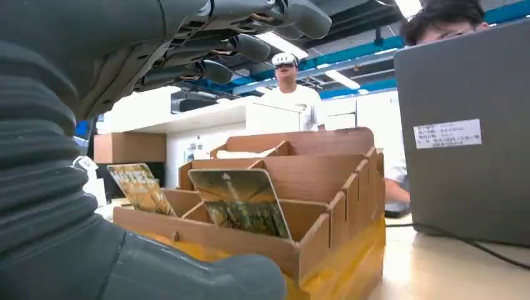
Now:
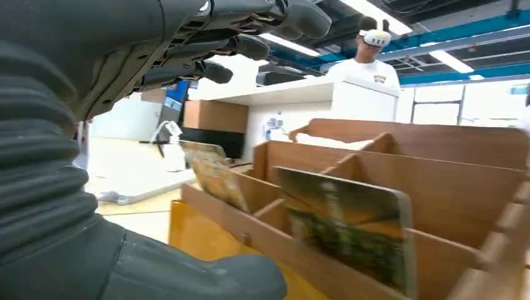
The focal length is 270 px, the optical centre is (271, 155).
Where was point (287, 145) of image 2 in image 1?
[209, 161]
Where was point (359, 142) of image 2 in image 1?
[266, 151]
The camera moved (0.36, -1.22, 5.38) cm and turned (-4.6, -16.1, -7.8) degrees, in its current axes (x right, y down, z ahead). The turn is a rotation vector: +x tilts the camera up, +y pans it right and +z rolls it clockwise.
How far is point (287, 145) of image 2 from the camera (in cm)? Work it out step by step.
In image 1: (209, 161)
Lens distortion: small
With the camera's turn undone = (209, 161) rotated by (4.6, 16.1, 7.8) degrees = (287, 136)
Disparity in y = 136 - 145 = -9 px, too small to triangulate
Estimated depth ~ 25.0 cm
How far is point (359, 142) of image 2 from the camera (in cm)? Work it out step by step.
In image 1: (266, 151)
Lens distortion: small
With the camera's turn undone = (266, 151) rotated by (4.6, 16.1, 7.8) degrees = (346, 133)
Disparity in x = 346 - 359 = -13 px
Pixels from centre = 346 - 271 = 75 px
Depth = (focal length * move right - pixels from centre * move ahead) / disparity = (270 * 0.36 - 75 * 5.38) / (-13) = (97.2 - 403.5) / (-13) = -306.3 / (-13) = 23.6 cm
